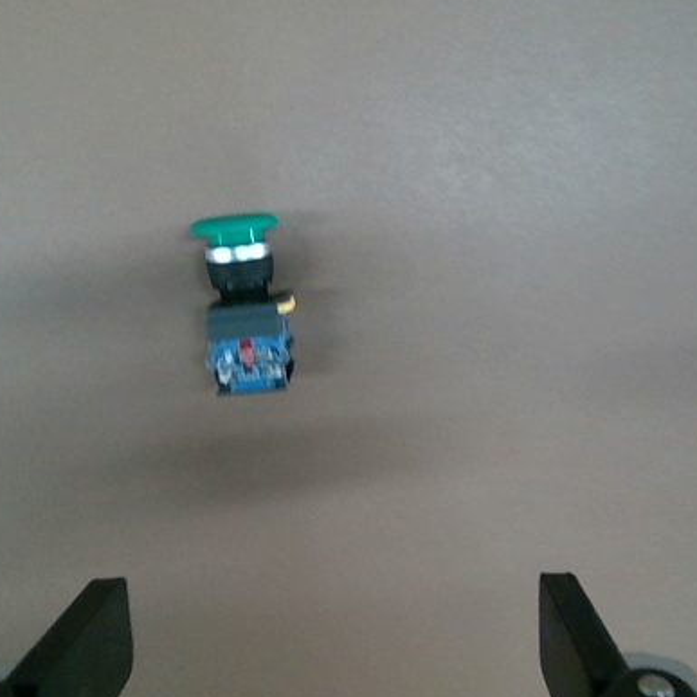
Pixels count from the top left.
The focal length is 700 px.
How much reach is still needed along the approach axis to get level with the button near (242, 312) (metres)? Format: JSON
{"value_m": 0.141}
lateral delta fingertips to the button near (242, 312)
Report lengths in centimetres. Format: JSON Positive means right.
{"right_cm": -4.7}
